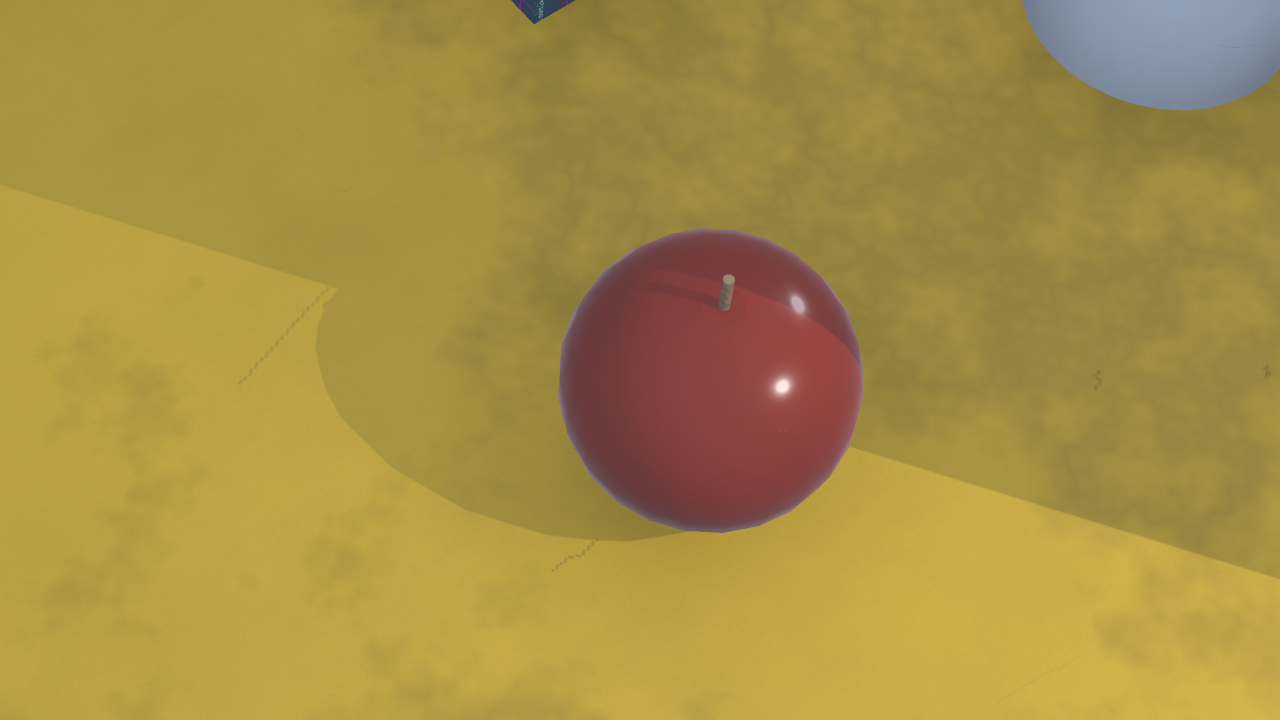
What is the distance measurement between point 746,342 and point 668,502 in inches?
1.52

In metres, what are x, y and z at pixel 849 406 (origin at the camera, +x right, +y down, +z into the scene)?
(0.044, 0.010, 0.549)

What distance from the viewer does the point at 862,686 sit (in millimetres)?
563

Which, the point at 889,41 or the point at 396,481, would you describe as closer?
the point at 396,481

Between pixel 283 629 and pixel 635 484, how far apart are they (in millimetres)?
84

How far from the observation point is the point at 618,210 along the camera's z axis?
2.045 feet

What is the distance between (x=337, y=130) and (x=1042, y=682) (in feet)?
0.70

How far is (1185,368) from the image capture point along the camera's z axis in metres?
0.61

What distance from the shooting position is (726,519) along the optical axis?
0.55 m

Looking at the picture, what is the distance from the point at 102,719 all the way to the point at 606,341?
13.3 cm

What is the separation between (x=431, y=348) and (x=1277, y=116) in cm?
22.3

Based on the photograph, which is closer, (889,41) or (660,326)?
(660,326)

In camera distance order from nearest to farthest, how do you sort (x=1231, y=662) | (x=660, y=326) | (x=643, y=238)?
(x=660, y=326) < (x=1231, y=662) < (x=643, y=238)

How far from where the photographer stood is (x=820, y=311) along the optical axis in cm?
54.6

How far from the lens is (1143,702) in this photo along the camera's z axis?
56.6 centimetres

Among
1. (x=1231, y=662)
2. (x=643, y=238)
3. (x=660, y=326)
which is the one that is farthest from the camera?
(x=643, y=238)

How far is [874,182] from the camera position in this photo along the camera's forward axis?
2.076ft

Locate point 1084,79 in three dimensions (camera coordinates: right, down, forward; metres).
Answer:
(0.112, -0.071, 0.652)

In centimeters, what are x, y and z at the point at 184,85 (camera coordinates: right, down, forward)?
(-11.1, -6.7, 63.3)

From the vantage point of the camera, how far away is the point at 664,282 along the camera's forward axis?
54.3 cm

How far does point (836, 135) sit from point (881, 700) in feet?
0.49

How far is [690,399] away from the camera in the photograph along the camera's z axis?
533 millimetres

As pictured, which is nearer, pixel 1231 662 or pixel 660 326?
pixel 660 326
